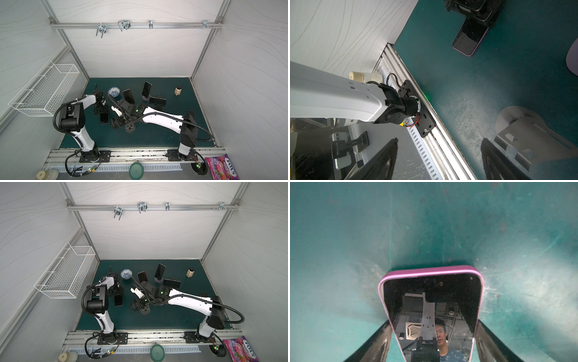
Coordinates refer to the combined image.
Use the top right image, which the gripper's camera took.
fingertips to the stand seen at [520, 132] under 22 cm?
yep

